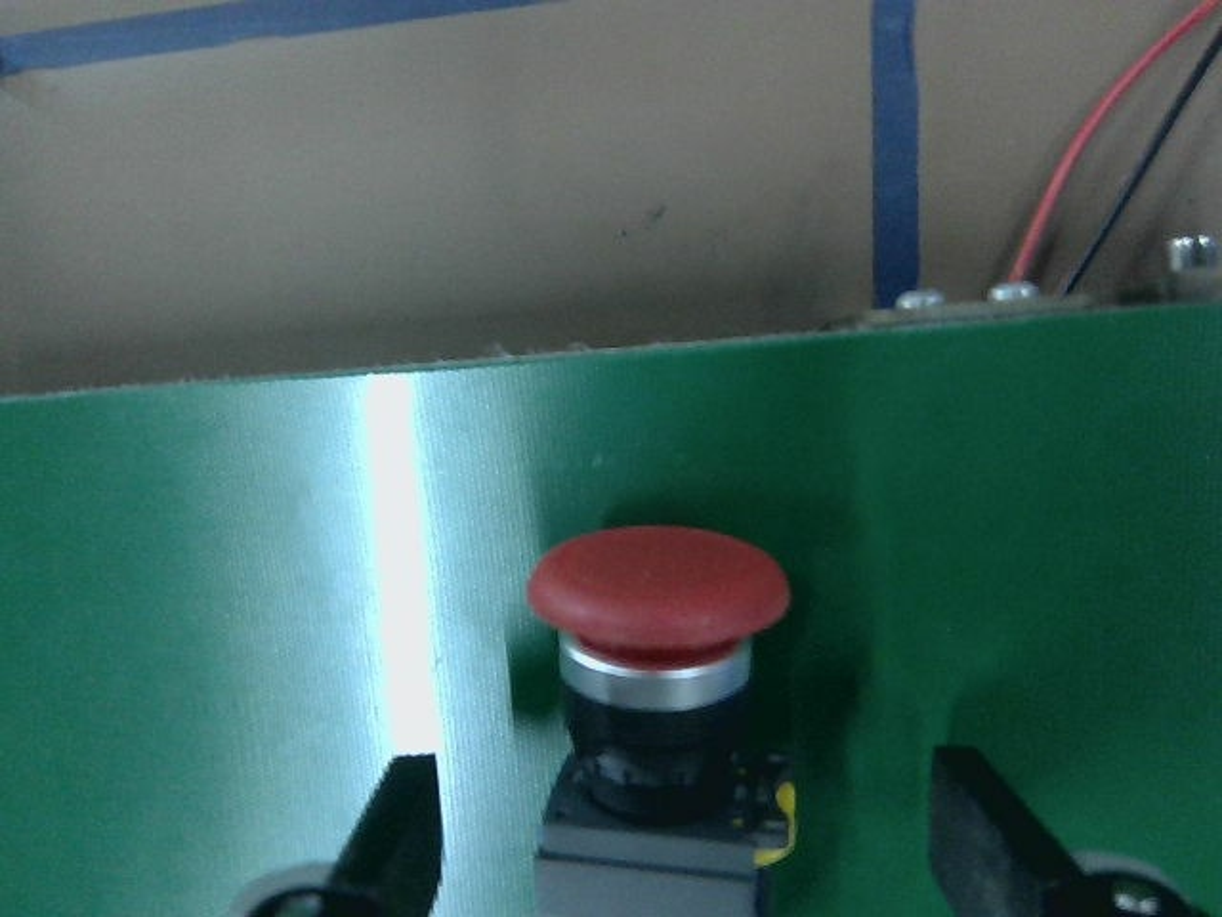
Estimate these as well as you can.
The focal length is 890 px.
the red cap tip-to-tip length (m): 0.041
camera depth of the red cap (m): 0.135
